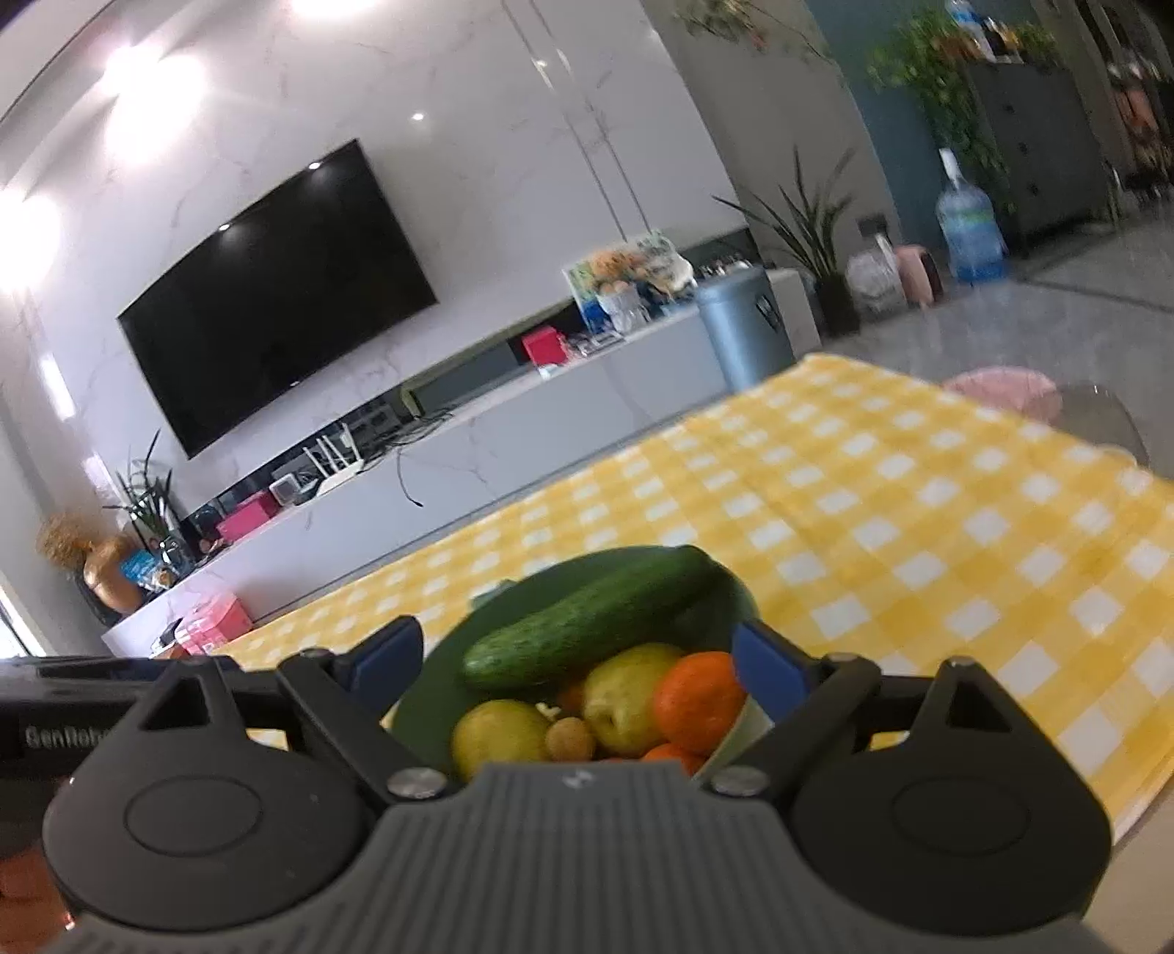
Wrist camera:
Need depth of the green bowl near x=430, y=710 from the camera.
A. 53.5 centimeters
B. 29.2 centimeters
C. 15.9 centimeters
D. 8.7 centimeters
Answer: B
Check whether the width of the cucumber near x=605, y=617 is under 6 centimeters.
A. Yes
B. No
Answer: A
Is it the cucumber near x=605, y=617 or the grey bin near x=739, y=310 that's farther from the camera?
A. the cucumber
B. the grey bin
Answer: B
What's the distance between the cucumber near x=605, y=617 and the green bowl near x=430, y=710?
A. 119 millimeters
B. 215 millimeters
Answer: A
